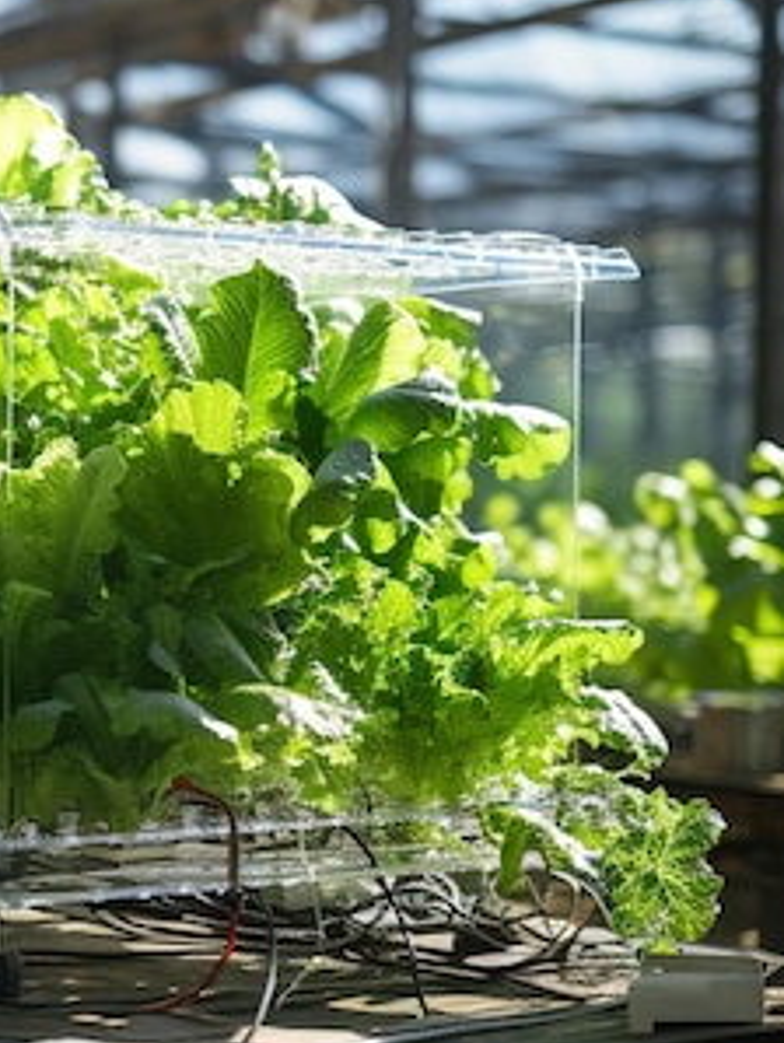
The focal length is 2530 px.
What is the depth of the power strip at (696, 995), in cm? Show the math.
Opposite edges: (627, 994), (765, 985)
True size ~ 9.2 cm
Apparent size = sqrt((765 - 627)**2 + (994 - 985)**2) = 138 px
Depth = focal length * true size / apparent size = 2530 * 9.2 / 138 = 168.7 cm
